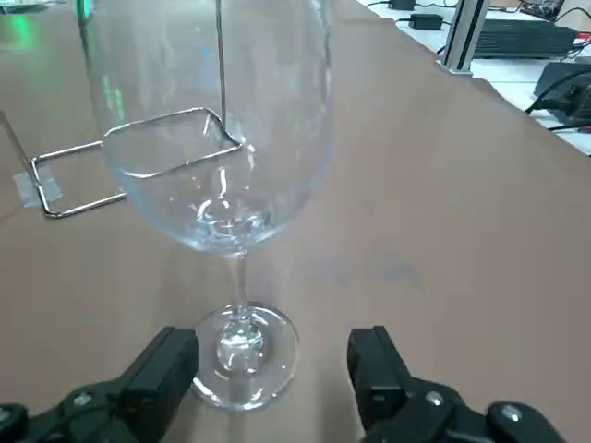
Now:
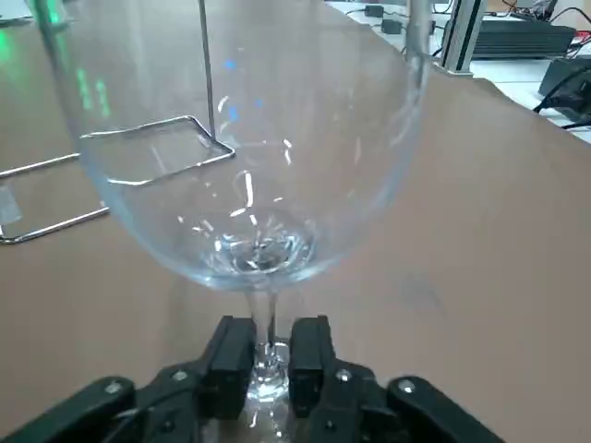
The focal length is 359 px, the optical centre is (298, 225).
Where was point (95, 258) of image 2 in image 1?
[127, 232]
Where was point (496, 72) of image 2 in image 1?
[496, 71]
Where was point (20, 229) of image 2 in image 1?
[62, 206]
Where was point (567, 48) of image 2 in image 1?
[568, 49]
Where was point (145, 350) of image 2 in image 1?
[173, 306]
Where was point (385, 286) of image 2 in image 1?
[372, 264]
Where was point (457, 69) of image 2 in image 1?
[458, 68]
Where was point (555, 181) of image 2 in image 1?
[533, 179]
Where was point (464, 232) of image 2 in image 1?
[445, 221]
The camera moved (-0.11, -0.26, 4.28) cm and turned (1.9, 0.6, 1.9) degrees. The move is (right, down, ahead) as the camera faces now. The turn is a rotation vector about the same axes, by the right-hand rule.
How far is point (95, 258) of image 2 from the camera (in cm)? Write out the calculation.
Match in image 1: (127, 232)
Lens distortion: small
Corrected for the turn = (127, 232) rotated by (-1.9, -0.6, -1.9) degrees = (123, 250)
Disparity in x = 123 − 95 = 28 px
Pixels from centre = 123 − 298 = -175 px
Depth = (focal length × move right − pixels from centre × move ahead) / disparity = (359 × (-0.11) − (-175) × 4.28) / 28 = (-39.49 − (-749)) / 28 = 709.51 / 28 = 25.3 cm
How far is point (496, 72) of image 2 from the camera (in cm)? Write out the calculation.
Match in image 1: (496, 71)
Lens distortion: small
Corrected for the turn = (496, 71) rotated by (-1.9, -0.6, -1.9) degrees = (484, 79)
Disparity in x = 484 − 496 = -12 px
Pixels from centre = 484 − 298 = 186 px
Depth = (focal length × move right − pixels from centre × move ahead) / disparity = (359 × (-0.11) − 186 × 4.28) / (-12) = (-39.49 − 796.08) / (-12) = -835.57 / (-12) = 69.6 cm
